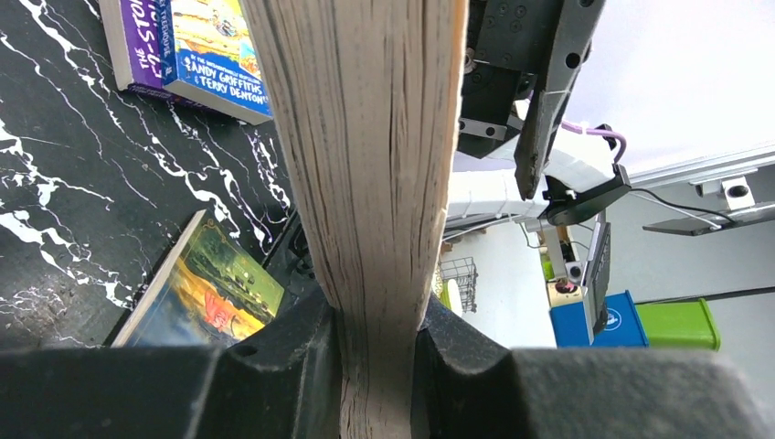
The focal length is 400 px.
On which side of the gripper does the cover at <217, 302> appear in the picture, right or left?
Answer: Left
Please determine whether the blue cartoon-cover paperback exceeds 7.3 in in straight-line distance from the gripper's fingertips.
Answer: Yes
Which way, up or down in the image, would the blue cartoon-cover paperback have to slide to end up at the cover at <217, 302>?
Answer: Down
